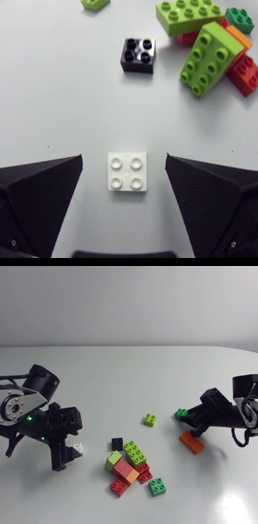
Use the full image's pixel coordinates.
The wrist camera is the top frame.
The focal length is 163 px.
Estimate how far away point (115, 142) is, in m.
0.15
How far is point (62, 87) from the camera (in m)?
0.18
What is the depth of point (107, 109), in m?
0.16
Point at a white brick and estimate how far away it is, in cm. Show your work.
Position in the image: (127, 170)
Edge pixels: (108, 171), (147, 171)
Span in the image = 147 - 108 = 39 px
Real span ≈ 3.1 cm
Depth = focal length × real span / span in the image = 163 × 3.1 / 39 = 13.0 cm
